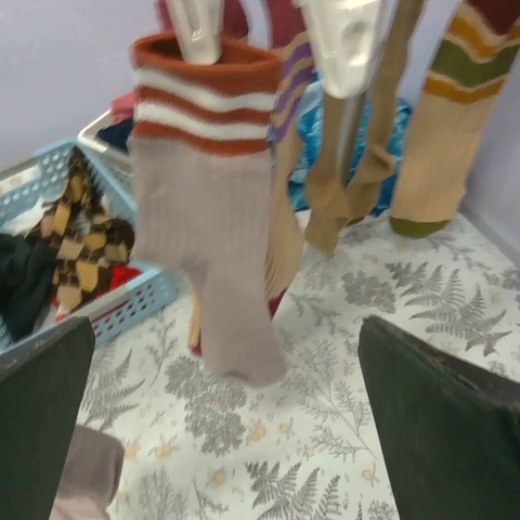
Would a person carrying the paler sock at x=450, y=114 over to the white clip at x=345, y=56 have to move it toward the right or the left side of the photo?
left
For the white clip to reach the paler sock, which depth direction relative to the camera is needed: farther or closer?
farther
